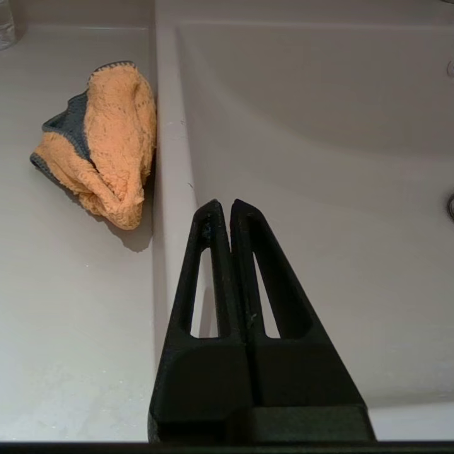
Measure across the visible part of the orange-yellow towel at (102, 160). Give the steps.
Physical size ≈ 7.3 cm
Edge pixels: (73, 195), (154, 100)
Size in pixels = √((154 − 73)² + (195 − 100)²) = 125 px
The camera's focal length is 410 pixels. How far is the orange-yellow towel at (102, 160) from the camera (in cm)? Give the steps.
Distance = focal length × physical size / size in pixels = 410 × 7.3 / 125 = 23.9 cm
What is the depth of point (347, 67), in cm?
35.2
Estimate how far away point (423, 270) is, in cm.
28.3
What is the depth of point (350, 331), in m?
0.245
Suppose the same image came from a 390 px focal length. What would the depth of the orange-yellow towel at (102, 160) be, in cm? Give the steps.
Distance = focal length × physical size / size in pixels = 390 × 7.3 / 125 = 22.8 cm
